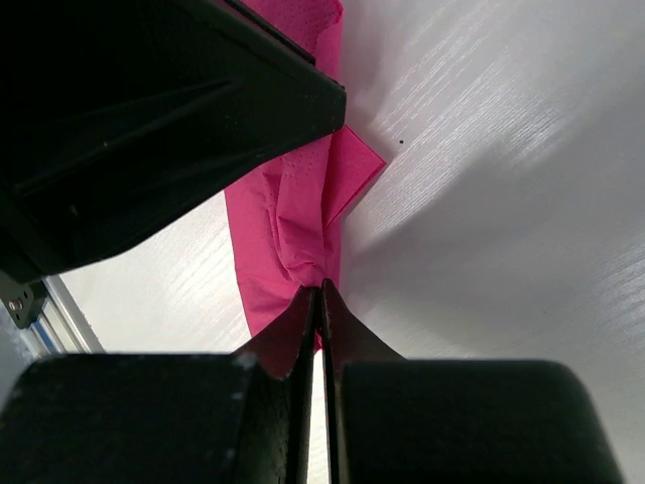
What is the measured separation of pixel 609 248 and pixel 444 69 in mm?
68

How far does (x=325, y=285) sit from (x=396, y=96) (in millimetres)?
67

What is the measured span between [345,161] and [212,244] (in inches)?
3.49

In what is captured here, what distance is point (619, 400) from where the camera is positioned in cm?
11.3

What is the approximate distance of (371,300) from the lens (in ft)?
0.49

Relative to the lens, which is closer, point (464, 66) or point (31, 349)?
point (464, 66)

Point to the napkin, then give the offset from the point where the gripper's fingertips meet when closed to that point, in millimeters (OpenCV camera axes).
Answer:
(282, 222), offset (-12, -25, -9)

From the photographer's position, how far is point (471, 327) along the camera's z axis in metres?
0.13

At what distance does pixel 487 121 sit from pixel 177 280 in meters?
0.17

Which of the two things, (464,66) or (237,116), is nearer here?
(237,116)

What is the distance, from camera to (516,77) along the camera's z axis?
0.11m

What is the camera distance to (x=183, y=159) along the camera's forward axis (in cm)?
9.3

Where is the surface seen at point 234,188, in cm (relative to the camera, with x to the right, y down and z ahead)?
(-3.7, -2.2, 16.4)

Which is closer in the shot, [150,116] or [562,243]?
[150,116]

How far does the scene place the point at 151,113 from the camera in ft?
0.26

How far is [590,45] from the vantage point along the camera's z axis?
9.6 cm

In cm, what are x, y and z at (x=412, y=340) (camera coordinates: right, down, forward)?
(3.3, 3.6, 14.5)

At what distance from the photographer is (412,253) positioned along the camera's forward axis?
13.7 cm
